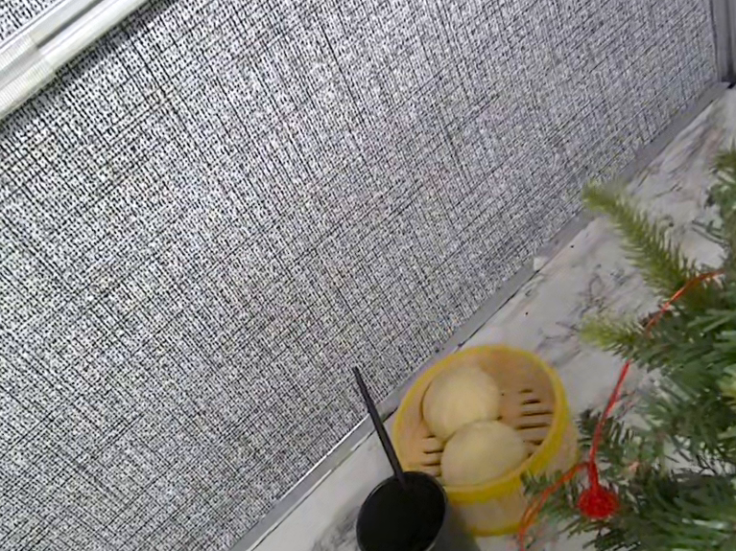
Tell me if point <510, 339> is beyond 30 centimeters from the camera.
Yes
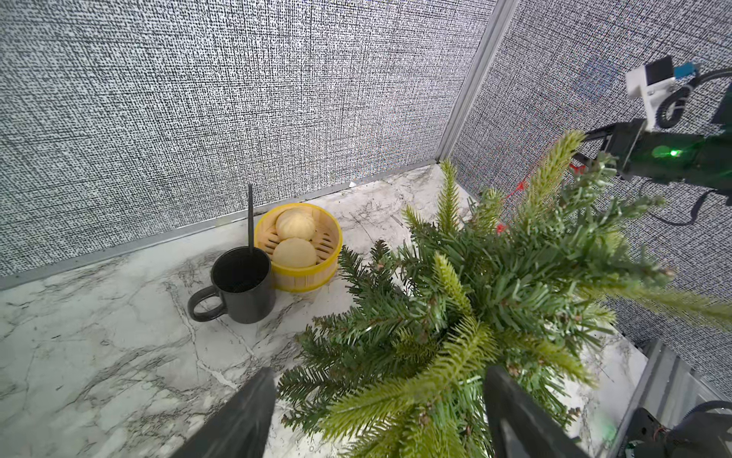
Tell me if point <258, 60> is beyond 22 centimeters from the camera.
Yes
